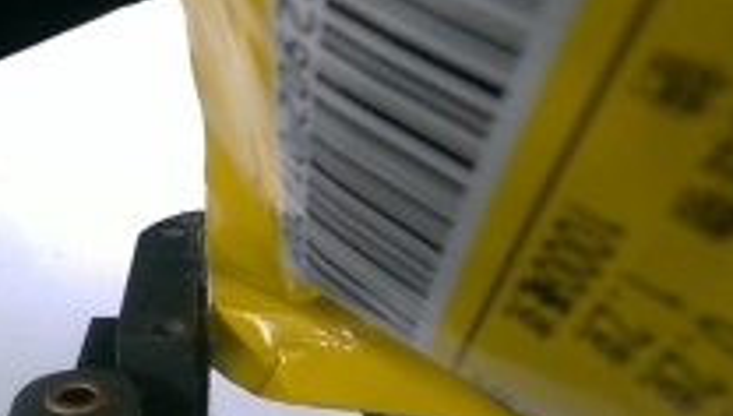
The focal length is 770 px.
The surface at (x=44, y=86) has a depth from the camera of 33.2 centimetres.
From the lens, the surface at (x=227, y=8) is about 7.7 centimetres away.
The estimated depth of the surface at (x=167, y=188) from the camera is 27.8 centimetres.
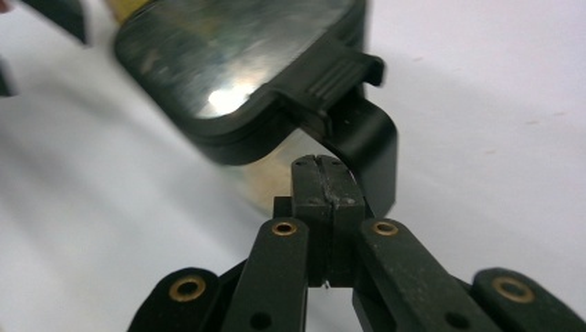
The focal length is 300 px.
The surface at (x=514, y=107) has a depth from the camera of 15.5 centimetres.
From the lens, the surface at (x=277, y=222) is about 7.3 centimetres away.
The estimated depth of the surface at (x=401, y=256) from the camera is 6.1 centimetres.
